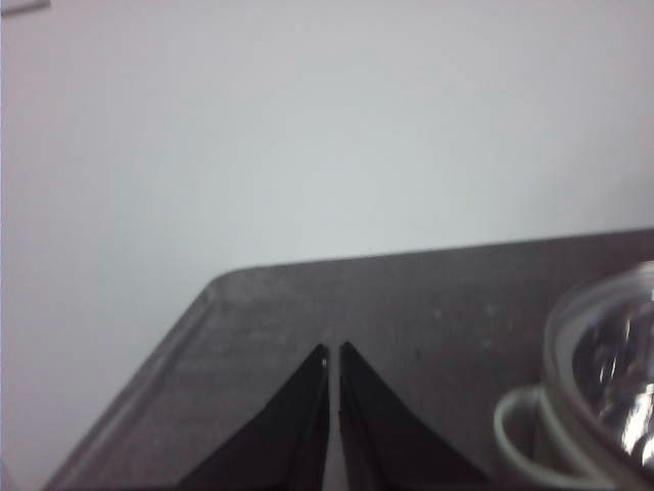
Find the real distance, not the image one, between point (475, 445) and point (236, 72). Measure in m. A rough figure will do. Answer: The distance is about 0.59 m.
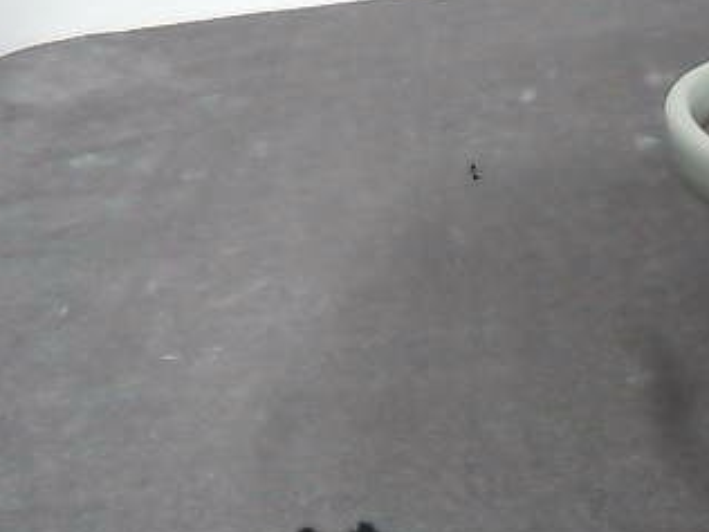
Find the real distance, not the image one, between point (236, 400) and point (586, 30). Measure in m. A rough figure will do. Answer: The distance is about 0.37 m.
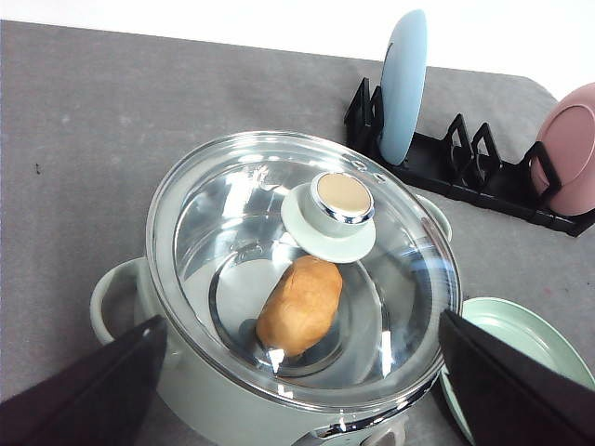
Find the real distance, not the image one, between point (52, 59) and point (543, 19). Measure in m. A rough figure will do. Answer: The distance is about 0.95 m.
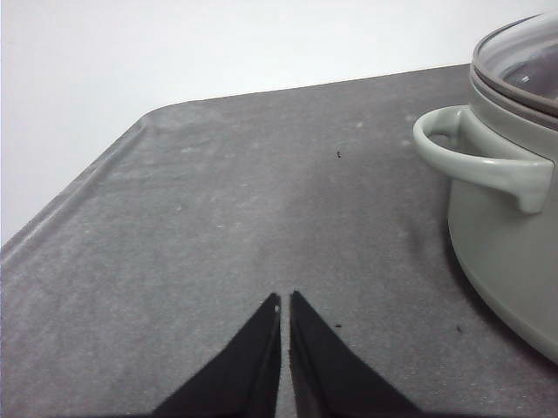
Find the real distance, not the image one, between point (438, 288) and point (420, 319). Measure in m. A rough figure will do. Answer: The distance is about 0.03 m.
